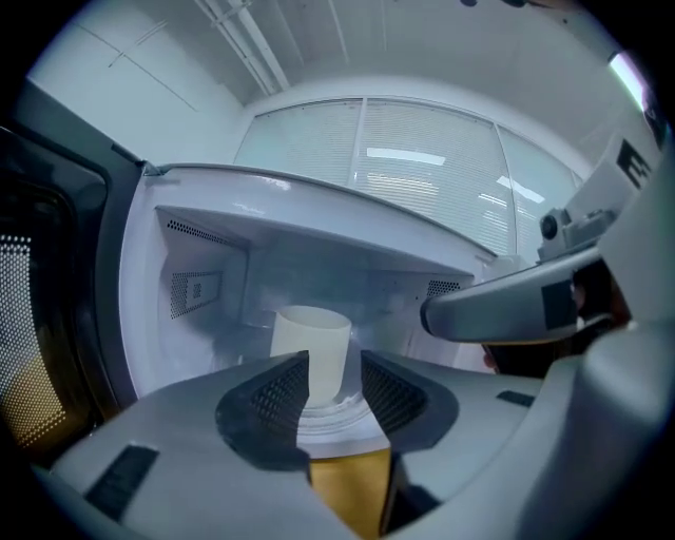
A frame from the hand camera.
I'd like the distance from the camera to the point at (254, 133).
About 117.2 cm
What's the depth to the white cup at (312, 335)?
About 13.7 cm
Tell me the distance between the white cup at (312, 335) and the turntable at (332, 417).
About 10.1 cm
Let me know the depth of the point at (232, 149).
About 118.1 cm
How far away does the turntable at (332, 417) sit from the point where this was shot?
About 13.6 cm
